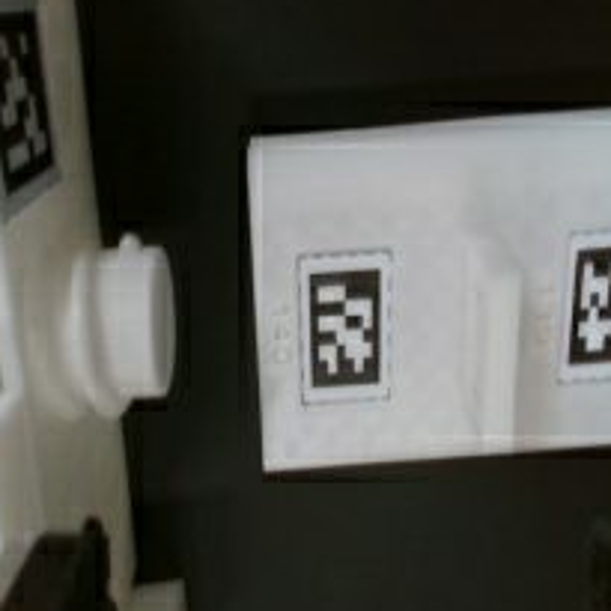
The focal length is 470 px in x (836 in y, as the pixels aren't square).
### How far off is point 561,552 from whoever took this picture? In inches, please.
About 6 in.

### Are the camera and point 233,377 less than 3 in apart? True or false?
False.

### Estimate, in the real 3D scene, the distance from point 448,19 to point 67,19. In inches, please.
About 4 in.

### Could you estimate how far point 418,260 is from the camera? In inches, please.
About 5 in.

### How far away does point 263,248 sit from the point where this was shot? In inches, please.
About 5 in.

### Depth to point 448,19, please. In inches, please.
About 5 in.

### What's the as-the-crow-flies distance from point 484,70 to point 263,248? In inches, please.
About 3 in.

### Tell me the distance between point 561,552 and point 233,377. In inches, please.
About 5 in.

